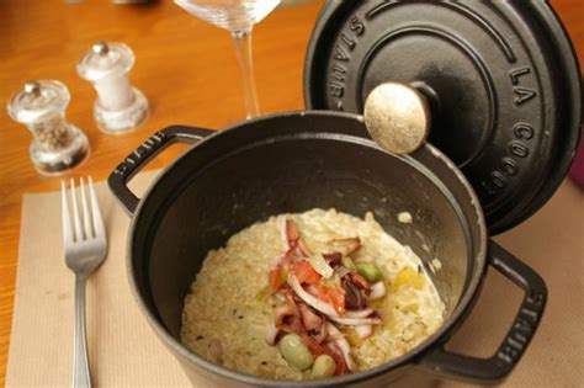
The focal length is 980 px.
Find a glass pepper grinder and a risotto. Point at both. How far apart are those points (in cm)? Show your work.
Glass pepper grinder: pixel (48, 126), depth ≈ 67.4 cm
Risotto: pixel (309, 298), depth ≈ 54.5 cm
Offset in the image plane ≈ 20.6 cm
Depth offset = 67.4 - 54.5 = 12.9 cm
Total distance = √(offset in the image plane² + depth offset²) = √(20.6² + 12.9²) = 24.3 cm
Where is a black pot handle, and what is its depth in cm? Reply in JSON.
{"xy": [511, 338], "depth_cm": 44.4}
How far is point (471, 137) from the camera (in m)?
0.545
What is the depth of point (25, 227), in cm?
63.8
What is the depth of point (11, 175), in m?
0.682
